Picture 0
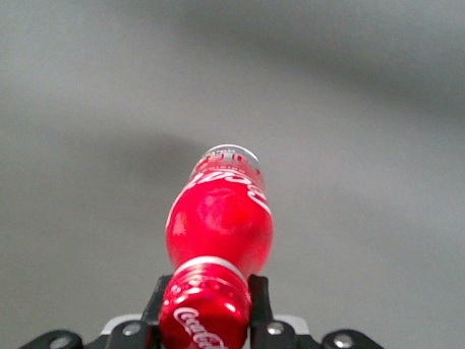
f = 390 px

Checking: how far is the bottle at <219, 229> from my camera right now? 16.0 cm.
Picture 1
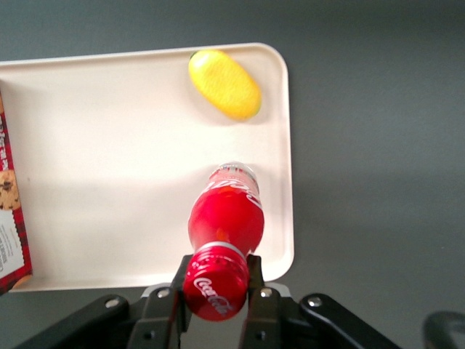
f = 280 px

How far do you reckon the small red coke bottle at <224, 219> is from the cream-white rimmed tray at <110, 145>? 21.4 cm.
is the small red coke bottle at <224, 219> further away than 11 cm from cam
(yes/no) Yes.
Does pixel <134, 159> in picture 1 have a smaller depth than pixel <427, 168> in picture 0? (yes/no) Yes.
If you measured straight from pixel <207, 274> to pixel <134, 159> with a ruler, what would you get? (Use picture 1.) 23.5 cm.
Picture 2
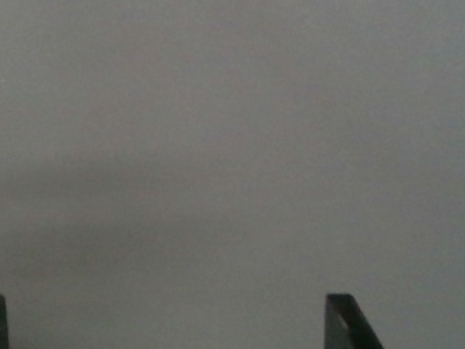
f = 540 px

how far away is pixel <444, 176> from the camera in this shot 62.1 cm.
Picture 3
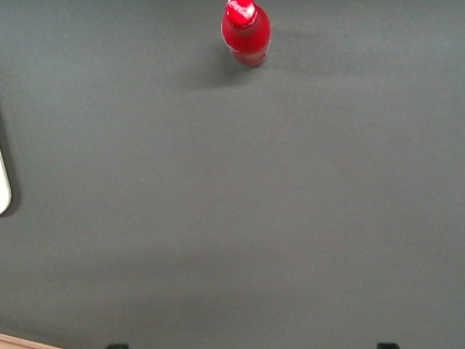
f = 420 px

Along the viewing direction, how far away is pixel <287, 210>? 58.1 cm.
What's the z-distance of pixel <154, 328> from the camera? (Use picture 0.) 12.0 cm.
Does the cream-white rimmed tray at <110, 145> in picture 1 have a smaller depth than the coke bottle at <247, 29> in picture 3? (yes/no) Yes.
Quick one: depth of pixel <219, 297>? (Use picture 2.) 64.4 cm.
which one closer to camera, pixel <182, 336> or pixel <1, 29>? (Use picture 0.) Pixel <182, 336>.
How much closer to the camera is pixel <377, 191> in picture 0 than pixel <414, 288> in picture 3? 12.1 cm.
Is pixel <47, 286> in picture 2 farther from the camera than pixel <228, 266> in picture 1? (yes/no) Yes.
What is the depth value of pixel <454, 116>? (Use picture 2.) 60.0 cm.
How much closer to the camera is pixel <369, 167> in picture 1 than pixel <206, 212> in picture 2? 29.0 cm.
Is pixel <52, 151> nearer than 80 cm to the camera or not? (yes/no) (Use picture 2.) Yes.
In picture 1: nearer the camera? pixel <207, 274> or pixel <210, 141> Pixel <207, 274>.
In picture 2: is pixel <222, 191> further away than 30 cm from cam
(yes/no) Yes.
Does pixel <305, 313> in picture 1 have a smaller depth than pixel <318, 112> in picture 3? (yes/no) Yes.
